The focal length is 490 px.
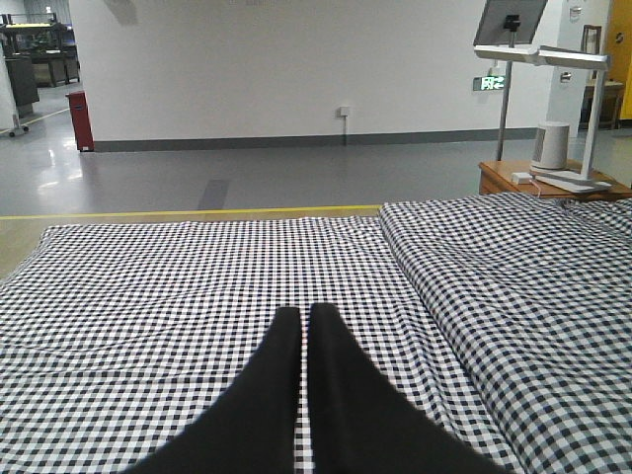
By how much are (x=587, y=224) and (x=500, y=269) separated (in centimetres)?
33.5

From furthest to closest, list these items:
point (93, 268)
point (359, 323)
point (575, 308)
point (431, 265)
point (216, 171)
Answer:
1. point (216, 171)
2. point (93, 268)
3. point (431, 265)
4. point (359, 323)
5. point (575, 308)

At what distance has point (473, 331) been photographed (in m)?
0.825

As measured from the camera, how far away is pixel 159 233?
139.9 cm

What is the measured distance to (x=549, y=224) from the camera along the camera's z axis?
46.50 inches

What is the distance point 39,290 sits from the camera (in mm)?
1073

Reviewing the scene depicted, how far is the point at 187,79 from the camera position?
4.336 metres

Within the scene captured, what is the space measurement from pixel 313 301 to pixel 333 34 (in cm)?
372.1

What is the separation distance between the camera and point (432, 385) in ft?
2.521

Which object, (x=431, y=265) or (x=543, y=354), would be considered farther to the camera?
(x=431, y=265)

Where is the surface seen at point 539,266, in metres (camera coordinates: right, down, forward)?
(0.480, 0.101, 1.006)

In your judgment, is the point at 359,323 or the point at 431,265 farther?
the point at 431,265

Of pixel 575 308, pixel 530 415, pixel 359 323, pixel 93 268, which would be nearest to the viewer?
pixel 530 415

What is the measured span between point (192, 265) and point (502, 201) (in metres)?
0.846

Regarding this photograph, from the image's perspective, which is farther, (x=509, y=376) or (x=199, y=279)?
(x=199, y=279)

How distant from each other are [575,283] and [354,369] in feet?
3.199

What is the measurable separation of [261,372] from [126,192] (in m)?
3.568

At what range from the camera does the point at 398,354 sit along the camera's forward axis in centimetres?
85.8

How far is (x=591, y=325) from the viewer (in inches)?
31.20

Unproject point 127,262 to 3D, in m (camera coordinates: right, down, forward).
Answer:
(-0.439, 0.113, 1.224)

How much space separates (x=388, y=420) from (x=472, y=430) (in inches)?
28.38

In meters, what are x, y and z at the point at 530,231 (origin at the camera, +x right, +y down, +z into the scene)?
(0.533, 0.034, 1.159)

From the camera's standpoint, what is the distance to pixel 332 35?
14.054 ft
